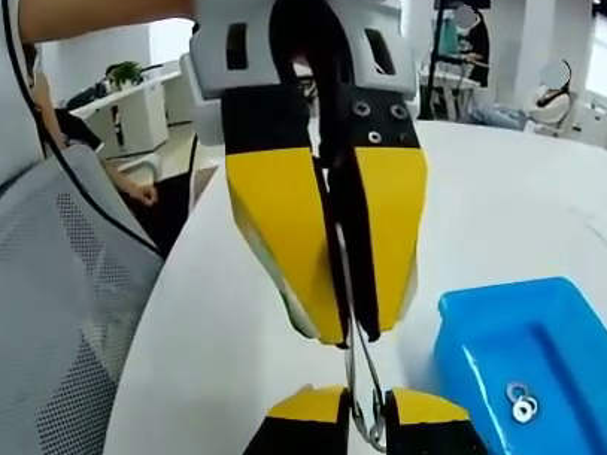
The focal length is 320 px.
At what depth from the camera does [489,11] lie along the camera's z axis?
2.992 m

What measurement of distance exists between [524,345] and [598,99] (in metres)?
5.247

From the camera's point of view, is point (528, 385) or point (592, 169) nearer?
point (528, 385)

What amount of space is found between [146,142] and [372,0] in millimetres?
3565

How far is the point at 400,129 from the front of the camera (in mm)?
83

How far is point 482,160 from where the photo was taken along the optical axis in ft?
1.707

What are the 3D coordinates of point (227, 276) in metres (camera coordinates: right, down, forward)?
(-0.073, 0.045, 0.293)

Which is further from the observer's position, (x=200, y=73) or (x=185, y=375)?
(x=185, y=375)

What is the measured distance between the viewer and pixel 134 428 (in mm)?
165

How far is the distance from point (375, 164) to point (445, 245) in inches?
10.61

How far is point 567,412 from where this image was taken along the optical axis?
13.4cm

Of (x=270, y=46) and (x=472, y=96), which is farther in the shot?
(x=472, y=96)

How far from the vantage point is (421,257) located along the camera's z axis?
29.7cm

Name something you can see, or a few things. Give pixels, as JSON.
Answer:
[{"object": "tweezers", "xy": [361, 357]}]

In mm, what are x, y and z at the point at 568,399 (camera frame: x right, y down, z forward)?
(186, 126, 142)

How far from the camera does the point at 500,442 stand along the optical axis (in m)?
0.104

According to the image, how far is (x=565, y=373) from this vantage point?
15.8cm

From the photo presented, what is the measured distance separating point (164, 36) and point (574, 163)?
484.7cm
